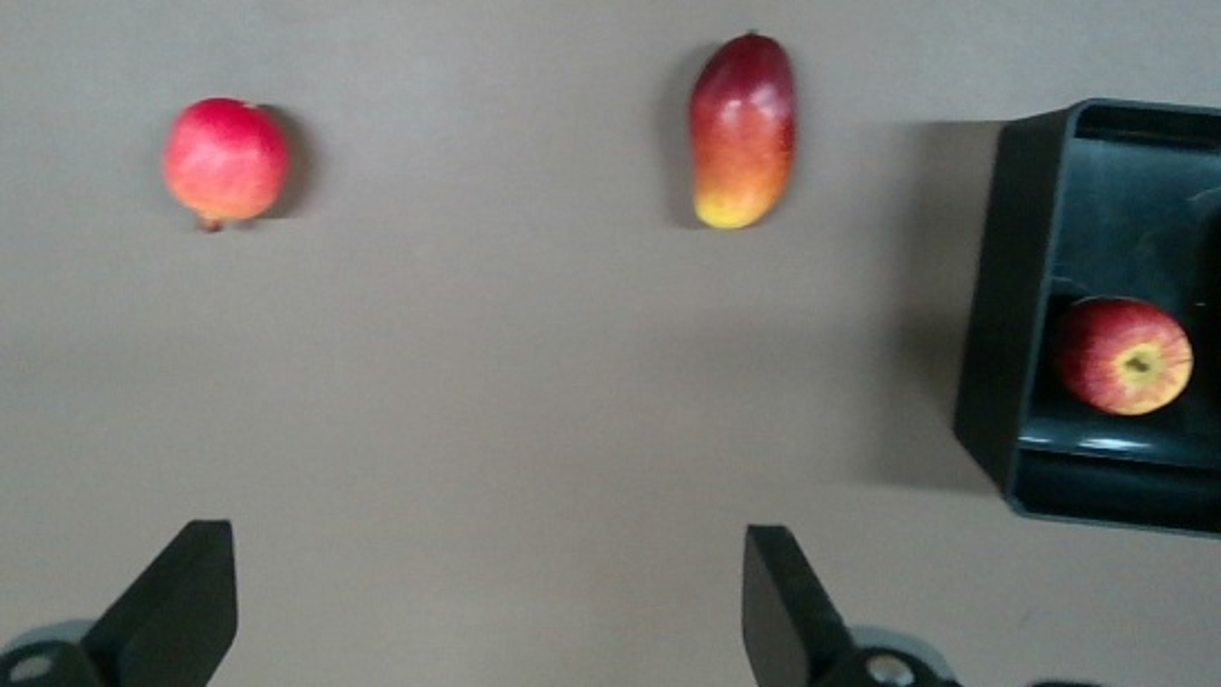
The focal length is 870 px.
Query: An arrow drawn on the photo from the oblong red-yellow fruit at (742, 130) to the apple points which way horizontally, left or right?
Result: right
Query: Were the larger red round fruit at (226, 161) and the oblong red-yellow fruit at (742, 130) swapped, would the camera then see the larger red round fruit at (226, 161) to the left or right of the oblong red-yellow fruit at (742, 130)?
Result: right
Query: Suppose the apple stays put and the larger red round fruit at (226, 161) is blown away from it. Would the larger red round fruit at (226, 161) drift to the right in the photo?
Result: no
